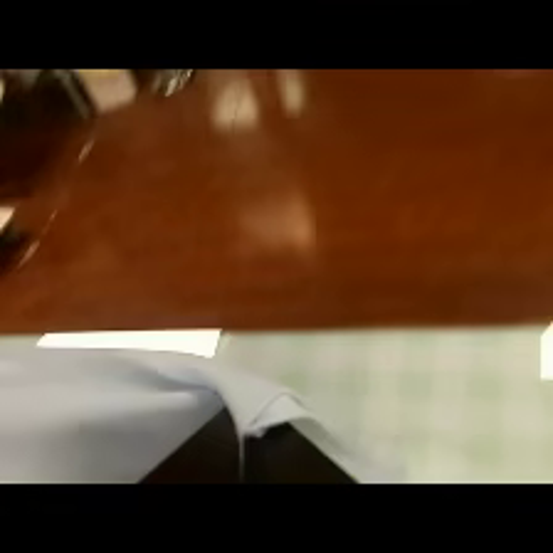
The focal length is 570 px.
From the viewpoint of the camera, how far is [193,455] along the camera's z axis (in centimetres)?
14.7

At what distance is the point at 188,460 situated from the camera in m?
0.142

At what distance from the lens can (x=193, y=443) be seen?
152mm

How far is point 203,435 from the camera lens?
0.157m
